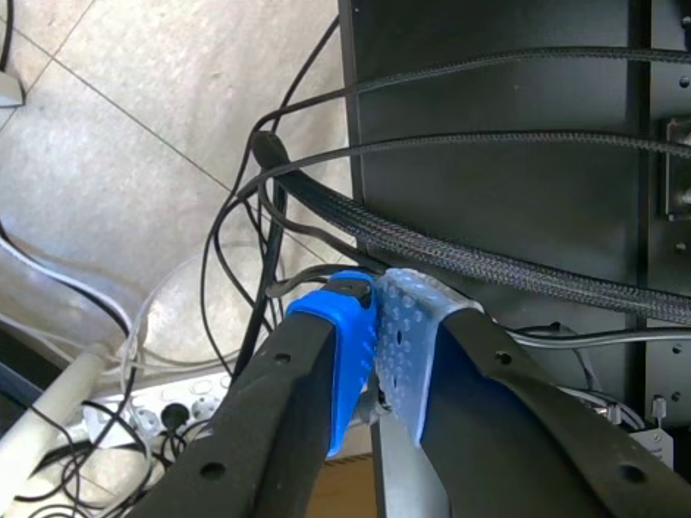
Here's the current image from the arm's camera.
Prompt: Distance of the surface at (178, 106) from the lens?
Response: Its depth is about 82.0 centimetres.

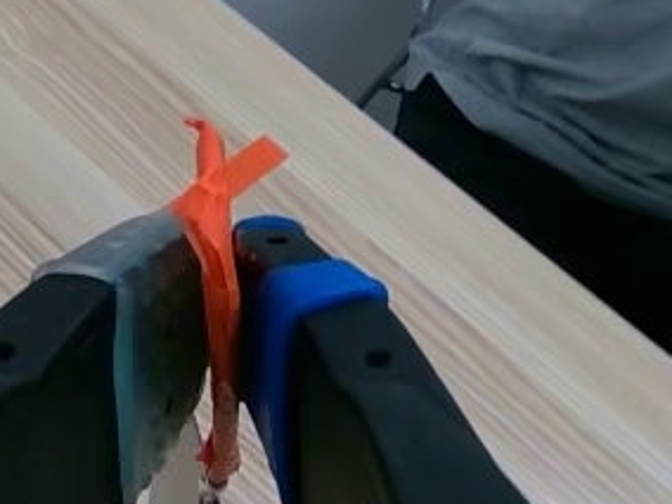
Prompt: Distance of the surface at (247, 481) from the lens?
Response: Its depth is about 41.7 centimetres.

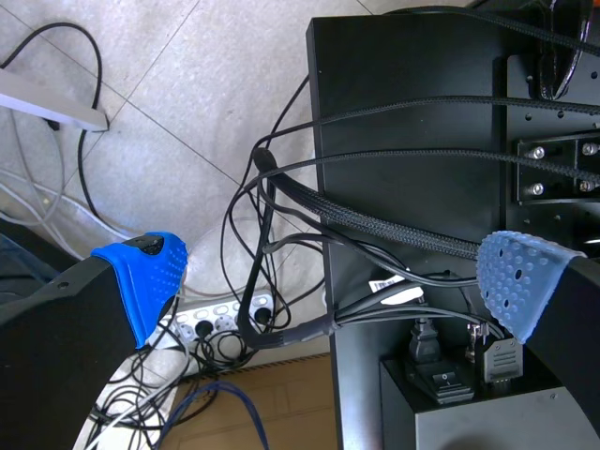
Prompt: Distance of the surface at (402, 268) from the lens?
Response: Its depth is about 28.6 centimetres.

